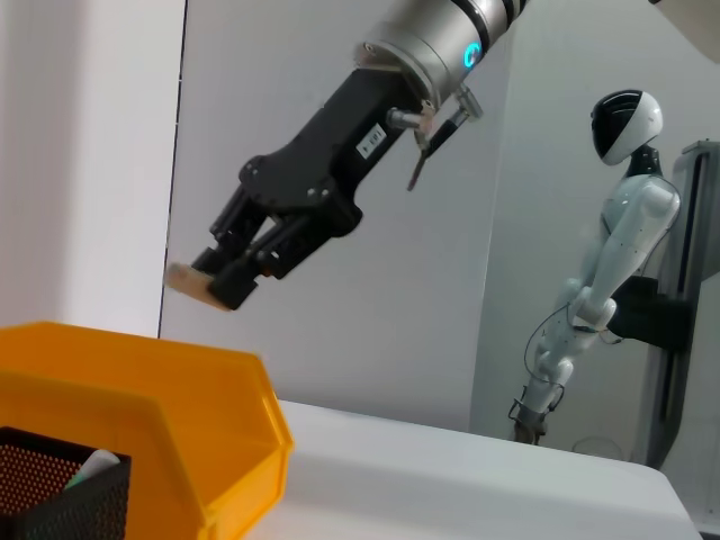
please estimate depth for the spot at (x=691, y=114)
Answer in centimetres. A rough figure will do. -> 194 centimetres
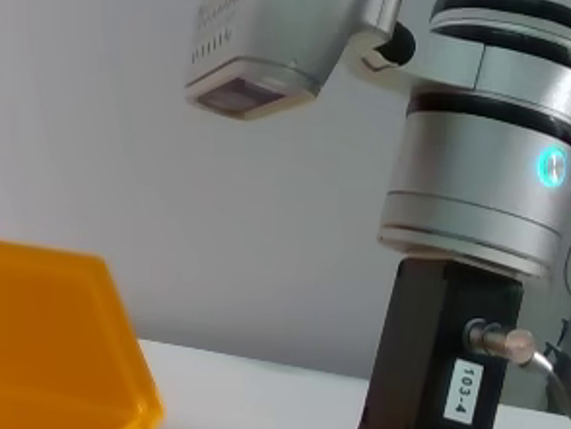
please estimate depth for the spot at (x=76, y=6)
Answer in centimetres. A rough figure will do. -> 83 centimetres
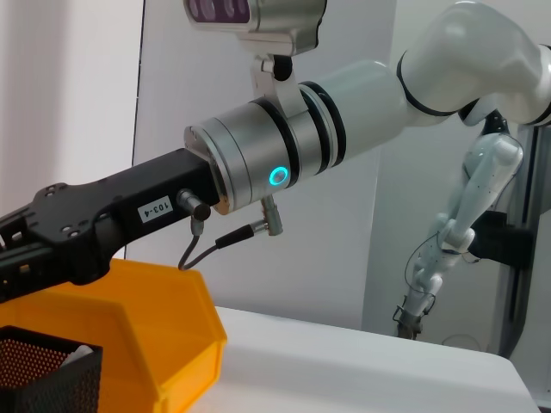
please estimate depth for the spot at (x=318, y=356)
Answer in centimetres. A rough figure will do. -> 64 centimetres
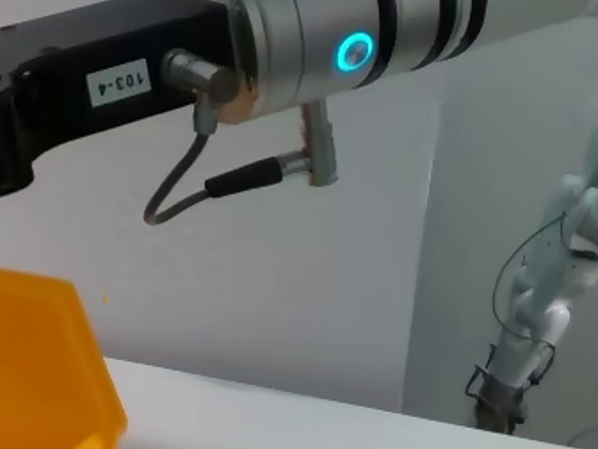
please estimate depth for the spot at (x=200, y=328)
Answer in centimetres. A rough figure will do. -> 84 centimetres
